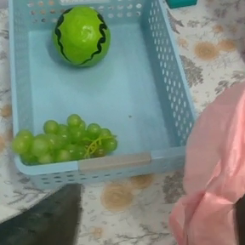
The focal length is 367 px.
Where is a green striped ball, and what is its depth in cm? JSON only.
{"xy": [82, 35], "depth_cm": 49.2}
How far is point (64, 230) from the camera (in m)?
0.125
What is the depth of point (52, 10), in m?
0.546
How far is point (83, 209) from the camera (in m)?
0.454
